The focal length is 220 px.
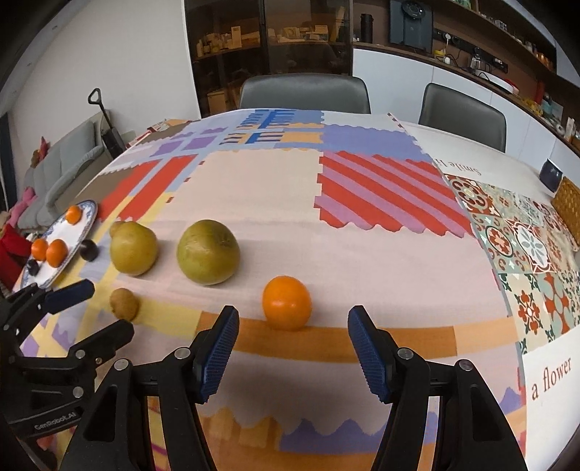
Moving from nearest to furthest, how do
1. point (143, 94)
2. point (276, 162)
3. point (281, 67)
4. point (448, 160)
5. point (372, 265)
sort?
point (372, 265), point (276, 162), point (448, 160), point (281, 67), point (143, 94)

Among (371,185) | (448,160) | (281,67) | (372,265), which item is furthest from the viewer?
(281,67)

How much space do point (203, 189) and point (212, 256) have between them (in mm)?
159

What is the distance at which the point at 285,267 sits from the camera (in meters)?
0.180

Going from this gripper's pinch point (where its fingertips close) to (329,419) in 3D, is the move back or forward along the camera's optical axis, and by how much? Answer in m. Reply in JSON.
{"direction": "back", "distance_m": 0.025}

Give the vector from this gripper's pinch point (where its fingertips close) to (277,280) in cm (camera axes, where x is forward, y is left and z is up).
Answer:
(1.3, 1.2, 1.7)

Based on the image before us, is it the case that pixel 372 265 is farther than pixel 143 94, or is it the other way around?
pixel 143 94

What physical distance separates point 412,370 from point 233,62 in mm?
1415

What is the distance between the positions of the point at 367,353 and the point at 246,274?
11.8 centimetres

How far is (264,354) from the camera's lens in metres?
0.134

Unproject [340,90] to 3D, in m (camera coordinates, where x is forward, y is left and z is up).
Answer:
(0.496, -0.130, 0.443)

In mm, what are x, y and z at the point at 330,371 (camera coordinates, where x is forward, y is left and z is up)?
(125, -23, -76)

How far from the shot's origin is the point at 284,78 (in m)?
0.497

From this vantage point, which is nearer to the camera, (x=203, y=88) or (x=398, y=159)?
(x=398, y=159)

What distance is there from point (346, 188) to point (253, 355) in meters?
0.203

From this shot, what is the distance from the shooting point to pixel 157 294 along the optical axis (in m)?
0.165

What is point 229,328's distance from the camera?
0.102 meters

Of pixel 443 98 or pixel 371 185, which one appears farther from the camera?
pixel 443 98

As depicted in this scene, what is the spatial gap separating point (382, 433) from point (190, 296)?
17.0 centimetres

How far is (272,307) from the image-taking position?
0.132 m

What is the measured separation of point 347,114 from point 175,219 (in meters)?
0.490

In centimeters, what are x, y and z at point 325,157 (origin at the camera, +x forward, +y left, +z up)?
(30.6, -4.6, 13.5)

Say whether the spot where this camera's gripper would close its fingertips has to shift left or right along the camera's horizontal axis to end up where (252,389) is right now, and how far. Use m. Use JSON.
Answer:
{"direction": "left", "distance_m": 0.027}

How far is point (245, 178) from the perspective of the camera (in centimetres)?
27.6

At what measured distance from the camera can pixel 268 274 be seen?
0.176 metres

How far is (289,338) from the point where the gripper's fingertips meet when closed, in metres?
0.026

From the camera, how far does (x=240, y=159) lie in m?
0.316
